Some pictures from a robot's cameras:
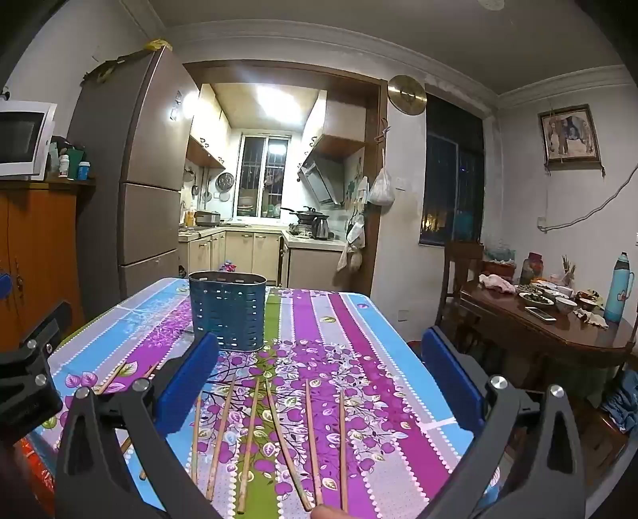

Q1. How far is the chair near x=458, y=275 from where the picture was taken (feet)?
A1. 6.1

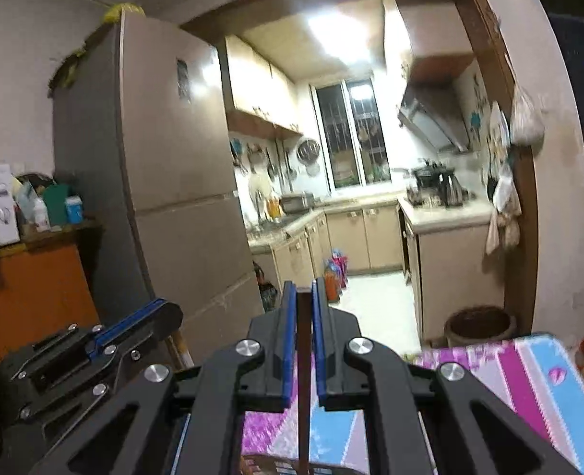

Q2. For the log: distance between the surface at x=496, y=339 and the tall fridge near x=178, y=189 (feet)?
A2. 4.8

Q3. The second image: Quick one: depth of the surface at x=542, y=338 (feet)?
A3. 1.4

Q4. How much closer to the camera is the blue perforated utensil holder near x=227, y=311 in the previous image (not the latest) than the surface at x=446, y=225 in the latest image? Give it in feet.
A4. 3.2

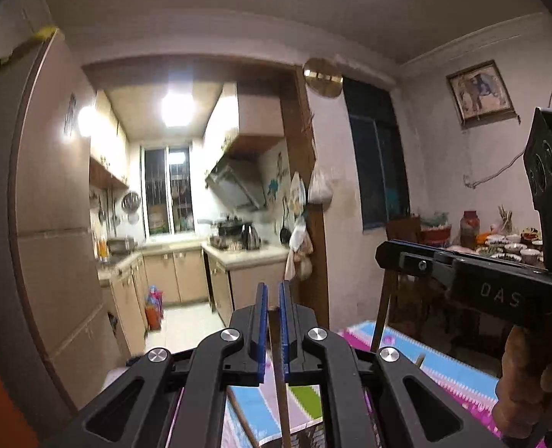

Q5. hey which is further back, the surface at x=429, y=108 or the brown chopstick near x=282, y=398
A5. surface at x=429, y=108

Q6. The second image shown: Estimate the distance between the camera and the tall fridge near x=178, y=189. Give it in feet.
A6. 3.1

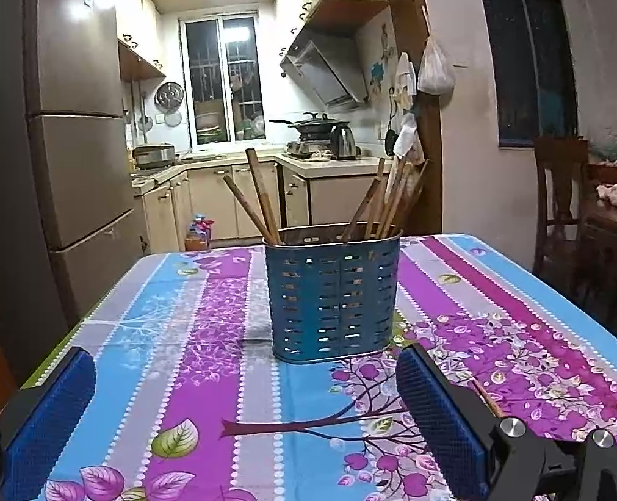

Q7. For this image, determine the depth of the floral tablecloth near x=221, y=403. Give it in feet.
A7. 1.2

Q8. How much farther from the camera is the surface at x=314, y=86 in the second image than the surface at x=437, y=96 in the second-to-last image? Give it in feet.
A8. 5.3

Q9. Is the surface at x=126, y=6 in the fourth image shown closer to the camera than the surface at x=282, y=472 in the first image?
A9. no

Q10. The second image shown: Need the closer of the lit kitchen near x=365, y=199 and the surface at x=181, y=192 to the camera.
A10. surface at x=181, y=192

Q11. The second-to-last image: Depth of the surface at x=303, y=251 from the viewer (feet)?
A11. 5.0

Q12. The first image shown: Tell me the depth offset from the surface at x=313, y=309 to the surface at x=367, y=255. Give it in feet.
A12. 3.4

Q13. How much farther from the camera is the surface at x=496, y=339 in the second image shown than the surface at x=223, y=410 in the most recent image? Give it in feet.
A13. 2.3

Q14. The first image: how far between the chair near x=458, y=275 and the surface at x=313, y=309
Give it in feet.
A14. 5.4

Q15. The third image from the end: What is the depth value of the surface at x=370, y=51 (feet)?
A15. 8.3

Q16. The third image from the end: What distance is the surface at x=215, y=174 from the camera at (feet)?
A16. 3.7

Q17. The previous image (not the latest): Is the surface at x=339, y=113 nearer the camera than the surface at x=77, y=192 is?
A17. no

